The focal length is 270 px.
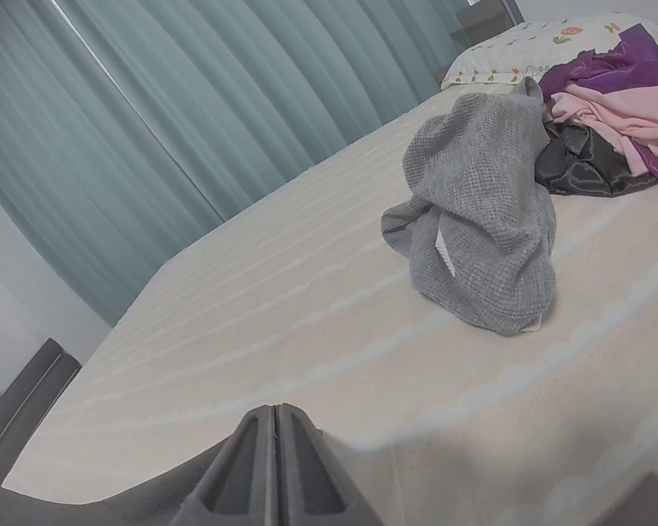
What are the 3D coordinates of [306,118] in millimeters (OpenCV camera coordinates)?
(-85, -700, 1224)

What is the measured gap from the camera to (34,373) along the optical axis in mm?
1097

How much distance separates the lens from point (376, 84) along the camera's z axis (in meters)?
1.18

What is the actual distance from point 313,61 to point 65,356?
8.473 feet

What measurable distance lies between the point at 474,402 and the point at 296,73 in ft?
4.54

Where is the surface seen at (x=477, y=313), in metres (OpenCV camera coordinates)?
(0.108, 0.035, 0.188)

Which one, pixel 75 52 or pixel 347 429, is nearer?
pixel 347 429

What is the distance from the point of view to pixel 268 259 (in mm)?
515

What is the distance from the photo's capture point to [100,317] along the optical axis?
1.86 m

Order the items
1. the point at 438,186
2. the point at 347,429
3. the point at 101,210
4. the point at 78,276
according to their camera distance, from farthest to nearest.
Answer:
the point at 78,276, the point at 101,210, the point at 438,186, the point at 347,429

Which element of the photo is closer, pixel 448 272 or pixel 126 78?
pixel 448 272

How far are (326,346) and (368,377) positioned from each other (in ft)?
0.20

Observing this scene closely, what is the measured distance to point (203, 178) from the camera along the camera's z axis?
132.7cm

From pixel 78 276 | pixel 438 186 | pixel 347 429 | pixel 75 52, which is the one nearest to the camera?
pixel 347 429

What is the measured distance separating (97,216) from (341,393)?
6.513ft

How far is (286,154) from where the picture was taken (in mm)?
1299

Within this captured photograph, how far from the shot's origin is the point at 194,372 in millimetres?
325

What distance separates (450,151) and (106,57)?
5.702ft

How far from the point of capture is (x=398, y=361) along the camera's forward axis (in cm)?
20.8

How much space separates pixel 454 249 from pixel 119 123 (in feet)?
5.63

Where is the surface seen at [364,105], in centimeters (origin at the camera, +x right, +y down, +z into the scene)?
(19.4, -75.4, 121.8)

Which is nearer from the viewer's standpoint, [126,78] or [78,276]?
[126,78]

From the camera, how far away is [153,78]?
1020mm
